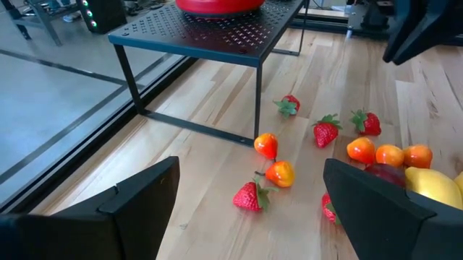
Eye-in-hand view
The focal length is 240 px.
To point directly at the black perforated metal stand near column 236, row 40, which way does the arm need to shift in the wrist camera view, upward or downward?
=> up
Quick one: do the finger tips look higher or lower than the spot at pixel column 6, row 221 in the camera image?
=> higher
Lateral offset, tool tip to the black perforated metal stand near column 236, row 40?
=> left: 0.6 centimeters
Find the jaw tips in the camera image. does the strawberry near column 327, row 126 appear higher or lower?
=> higher
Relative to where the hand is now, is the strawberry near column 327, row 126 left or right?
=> right
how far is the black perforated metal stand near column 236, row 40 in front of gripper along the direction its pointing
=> approximately 20.9 centimeters
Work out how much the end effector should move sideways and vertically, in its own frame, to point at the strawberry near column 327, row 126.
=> right: 12.1 centimeters, then down: 4.8 centimeters
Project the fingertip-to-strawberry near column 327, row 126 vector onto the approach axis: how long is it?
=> approximately 21.3 centimeters
